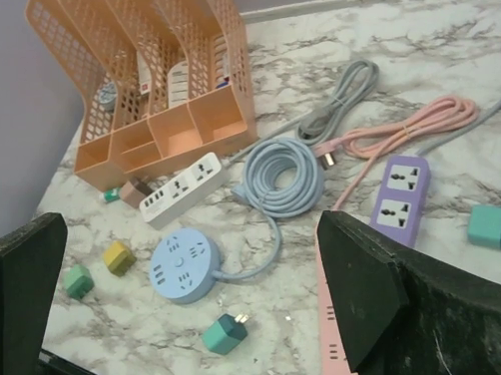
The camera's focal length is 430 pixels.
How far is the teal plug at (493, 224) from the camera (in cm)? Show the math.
Physical size ≈ 4.4 cm
Endpoints: (490, 246), (496, 207)
Size in the image = sqrt((496 - 490)^2 + (246 - 207)^2) = 39 px
Distance from the camera = focal length * physical size / size in the image = 430 * 4.4 / 39 = 48.5 cm
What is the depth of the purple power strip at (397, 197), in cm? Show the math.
Physical size ≈ 5.2 cm
Endpoints: (379, 193), (423, 204)
Size in the image = sqrt((423 - 379)^2 + (204 - 193)^2) = 45 px
Distance from the camera = focal length * physical size / size in the image = 430 * 5.2 / 45 = 49.7 cm
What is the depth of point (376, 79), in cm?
65.6
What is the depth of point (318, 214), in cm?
60.0
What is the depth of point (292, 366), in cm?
51.7
